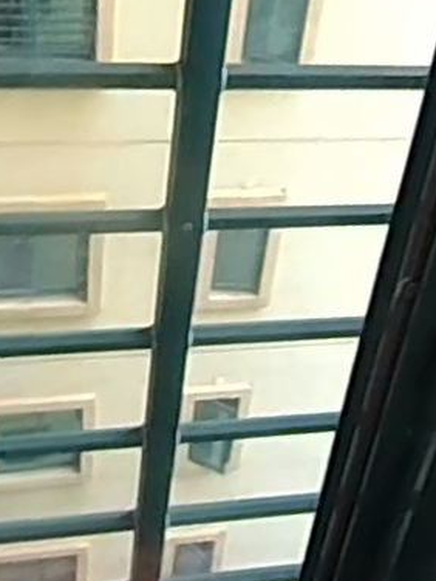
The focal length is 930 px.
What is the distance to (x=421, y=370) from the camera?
66.6cm

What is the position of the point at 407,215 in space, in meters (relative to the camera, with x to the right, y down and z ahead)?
(0.129, -0.052, 0.635)

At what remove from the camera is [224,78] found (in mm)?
586

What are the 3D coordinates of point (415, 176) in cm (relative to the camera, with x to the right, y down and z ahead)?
(13.1, -7.6, 61.6)

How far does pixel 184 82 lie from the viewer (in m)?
0.585

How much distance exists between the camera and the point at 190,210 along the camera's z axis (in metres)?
0.649

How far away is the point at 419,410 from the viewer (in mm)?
692

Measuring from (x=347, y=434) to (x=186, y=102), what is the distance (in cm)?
31.9

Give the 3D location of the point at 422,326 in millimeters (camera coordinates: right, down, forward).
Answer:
(139, 23, 640)

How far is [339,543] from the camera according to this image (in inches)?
31.93

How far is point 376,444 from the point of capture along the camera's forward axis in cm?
72.8

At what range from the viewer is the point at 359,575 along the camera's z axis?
825mm

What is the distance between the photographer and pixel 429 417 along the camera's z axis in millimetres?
695

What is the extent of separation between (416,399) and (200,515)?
28.7 cm
